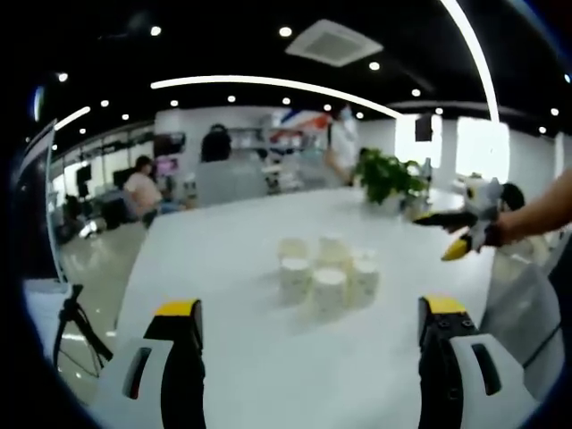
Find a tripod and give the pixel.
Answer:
(86, 332)

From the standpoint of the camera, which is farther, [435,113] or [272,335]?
[435,113]

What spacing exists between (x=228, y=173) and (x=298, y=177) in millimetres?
1901

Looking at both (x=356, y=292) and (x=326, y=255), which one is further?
(x=326, y=255)

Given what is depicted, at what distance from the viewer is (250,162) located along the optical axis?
45.86 inches

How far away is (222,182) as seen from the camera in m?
1.072

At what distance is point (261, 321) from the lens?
305 millimetres

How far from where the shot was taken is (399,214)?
0.863m

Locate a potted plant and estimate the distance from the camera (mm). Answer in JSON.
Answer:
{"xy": [388, 174], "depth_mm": 744}

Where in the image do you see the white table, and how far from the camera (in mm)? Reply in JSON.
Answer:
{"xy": [232, 268], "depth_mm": 458}

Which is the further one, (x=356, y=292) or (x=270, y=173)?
(x=270, y=173)

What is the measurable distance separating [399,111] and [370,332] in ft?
21.162

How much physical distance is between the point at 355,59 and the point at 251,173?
7.643 feet

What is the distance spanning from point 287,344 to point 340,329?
96mm

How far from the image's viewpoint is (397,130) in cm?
518.2

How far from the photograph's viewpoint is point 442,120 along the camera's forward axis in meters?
3.739

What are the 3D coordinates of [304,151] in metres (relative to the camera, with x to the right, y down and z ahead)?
(-0.015, -1.923, 5.116)

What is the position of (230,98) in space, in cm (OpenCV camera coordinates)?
(-194.8, -315.9, 395.0)

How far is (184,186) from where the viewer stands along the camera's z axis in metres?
2.437

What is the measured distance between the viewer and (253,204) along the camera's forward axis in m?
1.052
